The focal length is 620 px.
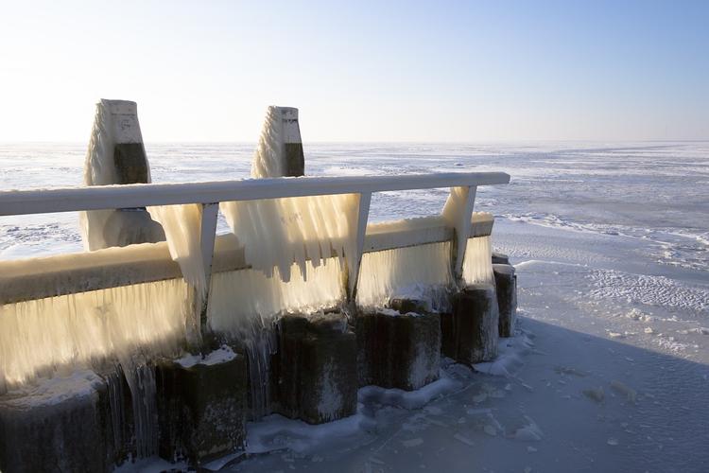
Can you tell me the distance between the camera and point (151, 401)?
2.99 m

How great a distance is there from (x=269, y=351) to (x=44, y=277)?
129cm

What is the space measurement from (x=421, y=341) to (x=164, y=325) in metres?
1.60

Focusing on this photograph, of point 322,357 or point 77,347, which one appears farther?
point 322,357

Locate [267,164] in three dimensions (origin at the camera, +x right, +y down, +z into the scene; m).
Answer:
(-0.61, -0.51, 4.31)

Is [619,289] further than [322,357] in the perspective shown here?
Yes

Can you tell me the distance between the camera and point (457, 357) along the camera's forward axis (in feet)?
14.8

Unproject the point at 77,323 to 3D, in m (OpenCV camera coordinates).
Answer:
(-1.27, 0.40, 2.83)

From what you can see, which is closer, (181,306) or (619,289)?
(181,306)

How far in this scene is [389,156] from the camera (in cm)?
4481

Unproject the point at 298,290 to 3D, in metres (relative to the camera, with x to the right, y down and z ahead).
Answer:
(-0.34, 0.33, 3.74)

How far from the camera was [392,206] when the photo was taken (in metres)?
13.8

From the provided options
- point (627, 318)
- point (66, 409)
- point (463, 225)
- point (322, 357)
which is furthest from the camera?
point (627, 318)

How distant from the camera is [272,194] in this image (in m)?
3.21

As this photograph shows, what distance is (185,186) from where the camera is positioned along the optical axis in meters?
2.87

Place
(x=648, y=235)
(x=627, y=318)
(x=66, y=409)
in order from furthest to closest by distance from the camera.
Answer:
1. (x=648, y=235)
2. (x=627, y=318)
3. (x=66, y=409)

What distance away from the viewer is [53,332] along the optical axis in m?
2.75

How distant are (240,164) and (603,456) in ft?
92.8

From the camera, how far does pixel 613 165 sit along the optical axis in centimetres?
3441

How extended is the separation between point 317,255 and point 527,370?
1870mm

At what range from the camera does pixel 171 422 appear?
2949 mm

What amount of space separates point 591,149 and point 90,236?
72.4 metres

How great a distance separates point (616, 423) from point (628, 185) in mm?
18535
